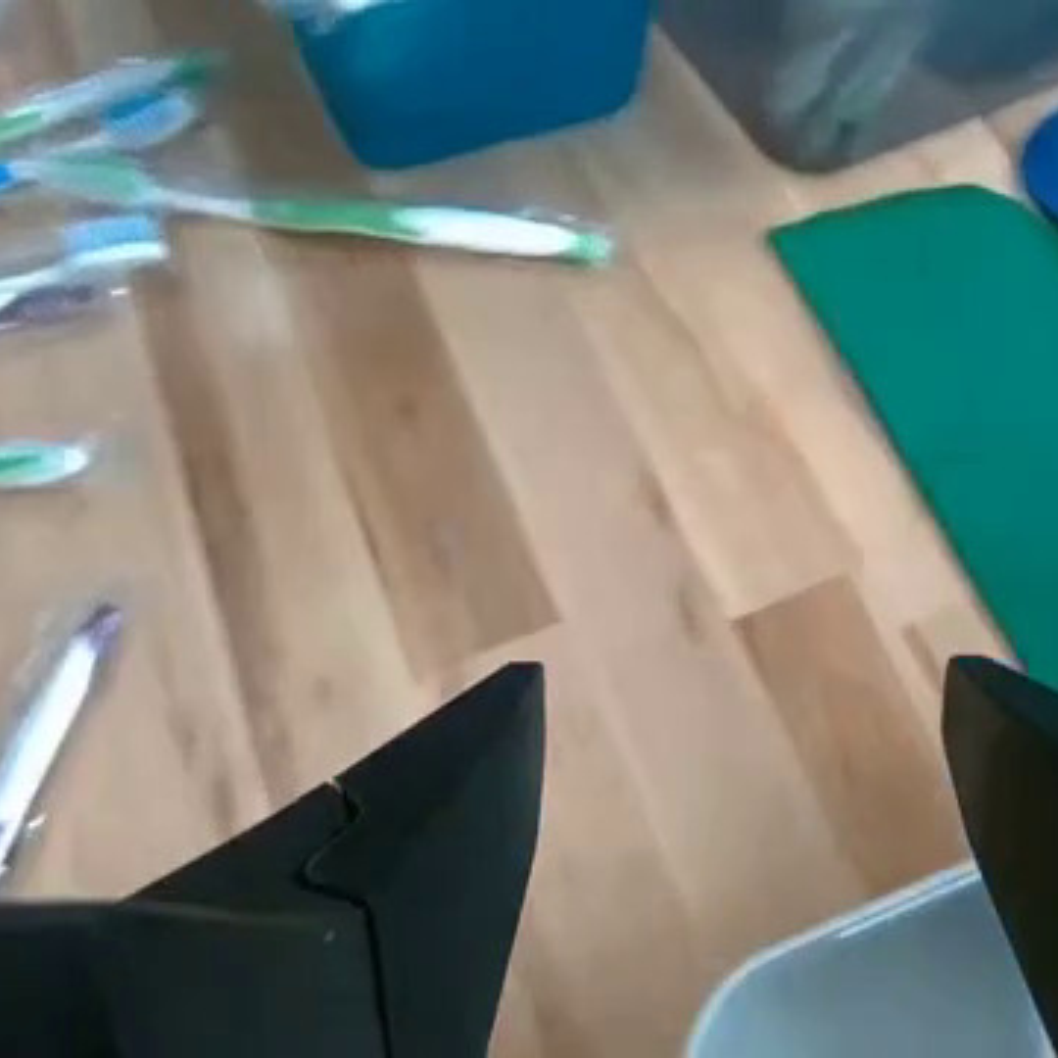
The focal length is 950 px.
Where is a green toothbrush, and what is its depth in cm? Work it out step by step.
Position in the image: (101, 177)
Endpoints: (15, 166), (608, 254)
Span in the image = sqrt((608 - 15)^2 + (254 - 166)^2) = 599 px
Real span ≈ 20.9 cm
Depth = focal length * real span / span in the image = 950 * 20.9 / 599 = 33.1 cm
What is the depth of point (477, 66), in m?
0.309
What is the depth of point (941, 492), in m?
0.288
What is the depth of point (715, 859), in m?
0.240
